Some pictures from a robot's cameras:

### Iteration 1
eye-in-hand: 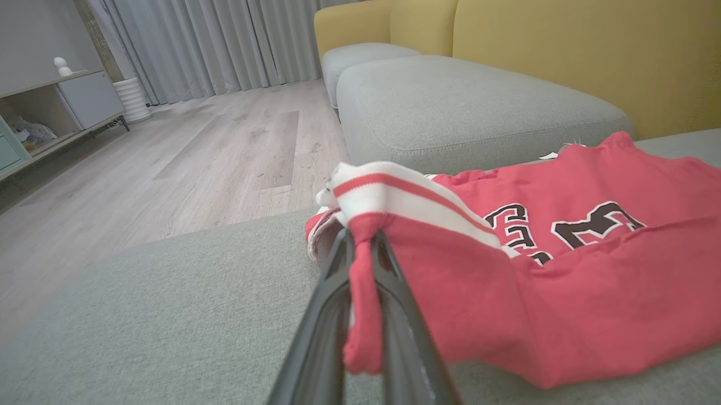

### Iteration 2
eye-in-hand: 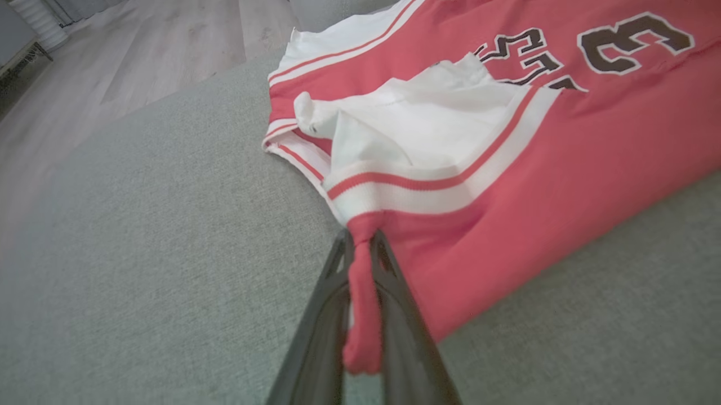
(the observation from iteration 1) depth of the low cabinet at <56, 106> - 1.684 metres.
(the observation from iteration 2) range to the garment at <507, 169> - 0.131 metres.
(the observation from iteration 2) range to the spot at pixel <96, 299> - 0.158 metres.
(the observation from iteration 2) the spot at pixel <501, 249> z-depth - 0.110 metres.
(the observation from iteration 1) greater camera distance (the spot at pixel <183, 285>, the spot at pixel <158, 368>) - The spot at pixel <183, 285>.
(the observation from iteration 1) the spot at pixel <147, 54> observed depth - 2.837 metres.
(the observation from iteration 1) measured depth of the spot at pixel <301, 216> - 0.311 metres.
